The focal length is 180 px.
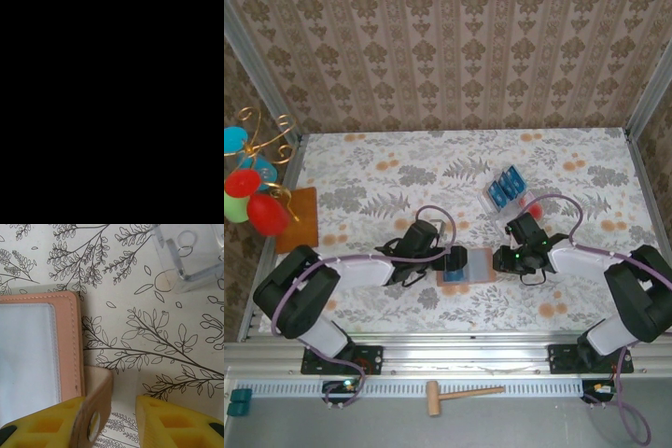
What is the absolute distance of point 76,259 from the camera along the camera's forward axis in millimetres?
95

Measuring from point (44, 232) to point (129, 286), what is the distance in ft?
0.20

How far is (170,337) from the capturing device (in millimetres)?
83

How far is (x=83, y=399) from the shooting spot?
8.4 centimetres

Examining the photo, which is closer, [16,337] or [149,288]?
[149,288]

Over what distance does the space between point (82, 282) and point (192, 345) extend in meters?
0.06

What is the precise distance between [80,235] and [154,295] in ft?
0.16

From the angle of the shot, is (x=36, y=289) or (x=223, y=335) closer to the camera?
(x=223, y=335)

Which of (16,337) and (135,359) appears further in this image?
(16,337)

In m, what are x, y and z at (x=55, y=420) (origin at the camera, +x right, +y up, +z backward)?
(-0.022, -0.033, -0.070)

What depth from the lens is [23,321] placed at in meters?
0.11

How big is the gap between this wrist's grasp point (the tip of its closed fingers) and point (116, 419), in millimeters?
15

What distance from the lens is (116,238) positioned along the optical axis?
0.09 m

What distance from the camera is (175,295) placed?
0.08m

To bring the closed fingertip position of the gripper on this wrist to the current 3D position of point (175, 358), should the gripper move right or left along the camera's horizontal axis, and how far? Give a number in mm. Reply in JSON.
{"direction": "right", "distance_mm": 29}

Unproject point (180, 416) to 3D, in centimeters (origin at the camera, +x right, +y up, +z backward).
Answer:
(2.7, -3.1, -7.1)

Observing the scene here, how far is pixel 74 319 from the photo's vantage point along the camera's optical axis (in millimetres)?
95

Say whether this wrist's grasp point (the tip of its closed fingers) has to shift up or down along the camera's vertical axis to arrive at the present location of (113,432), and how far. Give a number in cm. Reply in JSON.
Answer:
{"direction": "down", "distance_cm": 2.1}

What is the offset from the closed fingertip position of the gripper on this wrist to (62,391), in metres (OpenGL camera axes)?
(-0.029, 0.003, -0.013)

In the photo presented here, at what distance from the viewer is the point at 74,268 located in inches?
3.81

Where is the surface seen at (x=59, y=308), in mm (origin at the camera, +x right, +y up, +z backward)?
(-28, 15, -97)

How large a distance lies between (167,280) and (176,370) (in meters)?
0.04

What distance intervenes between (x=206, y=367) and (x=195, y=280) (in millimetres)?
37

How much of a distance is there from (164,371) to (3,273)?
0.12 metres

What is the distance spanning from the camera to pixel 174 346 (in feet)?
0.27
